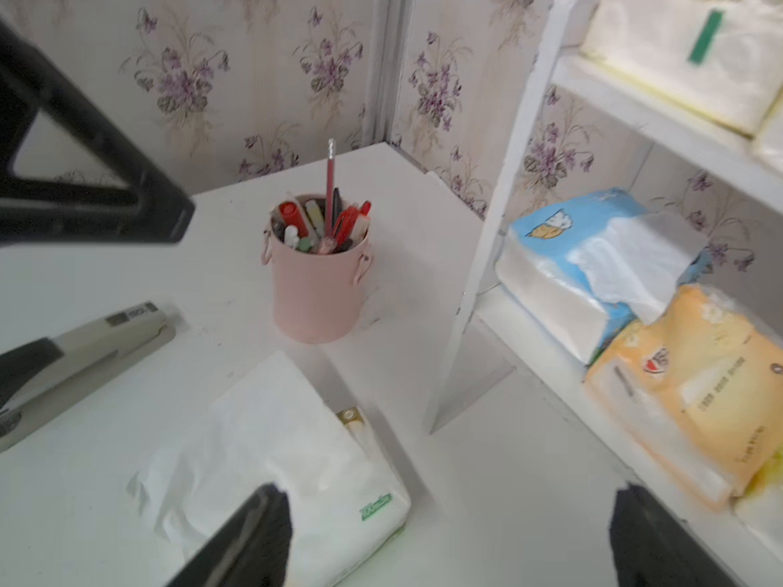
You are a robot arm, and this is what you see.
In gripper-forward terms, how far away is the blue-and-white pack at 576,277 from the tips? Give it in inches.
7.9 inches

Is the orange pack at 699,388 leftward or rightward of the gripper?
Right

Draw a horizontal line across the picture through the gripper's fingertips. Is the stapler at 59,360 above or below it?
Above

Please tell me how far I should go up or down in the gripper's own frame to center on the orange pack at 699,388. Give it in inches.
Down: 4.2 inches

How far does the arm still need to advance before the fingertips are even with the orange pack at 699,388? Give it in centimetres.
15.2 centimetres

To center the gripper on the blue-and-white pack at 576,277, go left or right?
Right

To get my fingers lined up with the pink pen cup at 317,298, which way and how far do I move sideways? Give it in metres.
Left: 0.126 metres

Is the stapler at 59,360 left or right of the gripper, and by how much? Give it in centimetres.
Left: 30.8 centimetres

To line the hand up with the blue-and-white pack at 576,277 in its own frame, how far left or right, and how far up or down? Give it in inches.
Right: 3.4 inches and down: 2.4 inches

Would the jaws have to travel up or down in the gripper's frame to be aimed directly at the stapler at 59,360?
Down

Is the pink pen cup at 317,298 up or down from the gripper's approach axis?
Down

